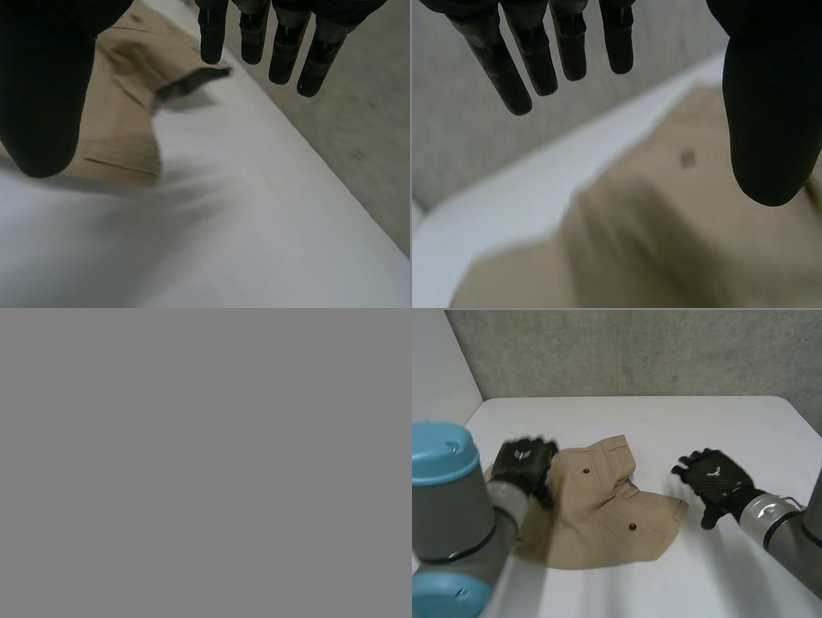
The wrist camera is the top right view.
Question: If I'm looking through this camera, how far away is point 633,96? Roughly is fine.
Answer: about 0.76 m

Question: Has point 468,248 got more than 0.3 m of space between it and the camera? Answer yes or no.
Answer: yes

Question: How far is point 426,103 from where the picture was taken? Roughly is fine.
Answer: about 0.63 m

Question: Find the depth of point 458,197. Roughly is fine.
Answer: about 0.69 m

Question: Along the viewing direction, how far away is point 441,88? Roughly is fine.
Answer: about 0.63 m

